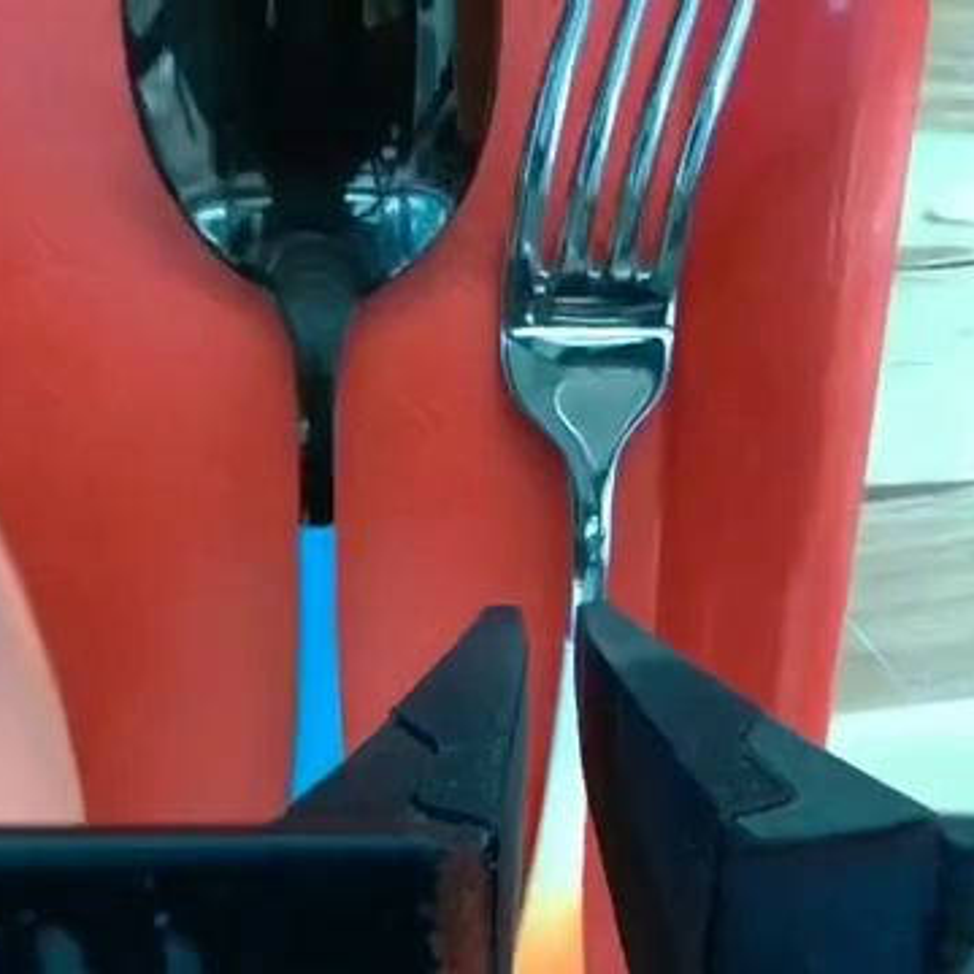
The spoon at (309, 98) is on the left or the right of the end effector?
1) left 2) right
1) left
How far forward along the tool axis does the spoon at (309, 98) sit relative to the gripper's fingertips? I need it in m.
0.013 m
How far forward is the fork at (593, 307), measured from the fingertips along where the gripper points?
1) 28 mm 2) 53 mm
1) 28 mm
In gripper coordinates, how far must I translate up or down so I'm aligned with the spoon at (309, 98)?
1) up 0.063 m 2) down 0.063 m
1) up 0.063 m
